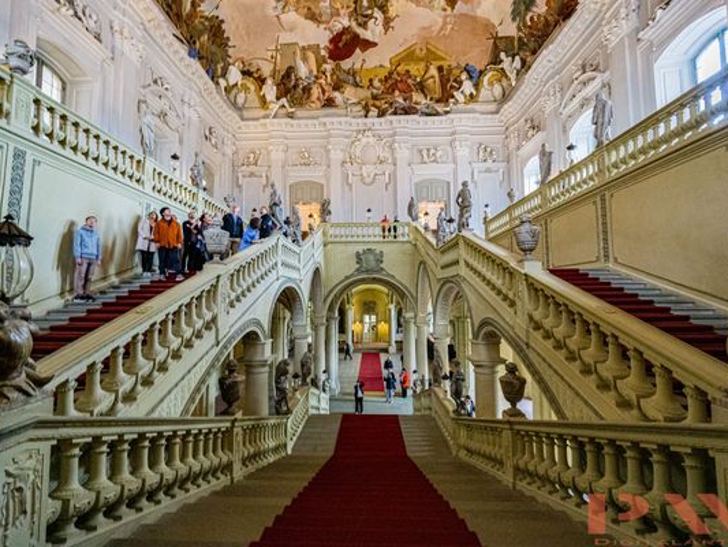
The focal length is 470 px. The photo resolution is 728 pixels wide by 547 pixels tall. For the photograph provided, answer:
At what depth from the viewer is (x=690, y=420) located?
9.19 feet

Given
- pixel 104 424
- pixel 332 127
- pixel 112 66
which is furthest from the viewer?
pixel 332 127

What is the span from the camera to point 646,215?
8.10 meters

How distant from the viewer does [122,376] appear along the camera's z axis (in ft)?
12.6

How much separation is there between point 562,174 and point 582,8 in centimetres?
612

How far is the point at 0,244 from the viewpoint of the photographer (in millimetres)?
2011

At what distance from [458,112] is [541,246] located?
1142cm

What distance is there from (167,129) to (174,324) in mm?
12177

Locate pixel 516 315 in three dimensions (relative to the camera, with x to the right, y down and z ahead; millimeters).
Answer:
(2142, 583, 6558)

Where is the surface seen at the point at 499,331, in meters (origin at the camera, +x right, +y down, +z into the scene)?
(2.17, 0.93, 7.50)

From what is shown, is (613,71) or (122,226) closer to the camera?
(122,226)

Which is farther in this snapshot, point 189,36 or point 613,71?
point 189,36

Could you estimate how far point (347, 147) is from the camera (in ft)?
71.5

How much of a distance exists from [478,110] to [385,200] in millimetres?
5922

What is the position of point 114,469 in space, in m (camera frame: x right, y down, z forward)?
(-1.51, 1.19, 2.81)

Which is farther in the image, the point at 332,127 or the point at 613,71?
the point at 332,127

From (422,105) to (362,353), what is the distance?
47.7 ft

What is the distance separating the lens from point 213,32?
61.3ft

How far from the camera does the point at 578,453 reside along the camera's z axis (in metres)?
3.44

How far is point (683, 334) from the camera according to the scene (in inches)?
208

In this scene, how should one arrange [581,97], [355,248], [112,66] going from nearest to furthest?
[112,66] < [581,97] < [355,248]

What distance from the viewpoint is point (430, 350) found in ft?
83.4

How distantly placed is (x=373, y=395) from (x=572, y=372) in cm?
1465
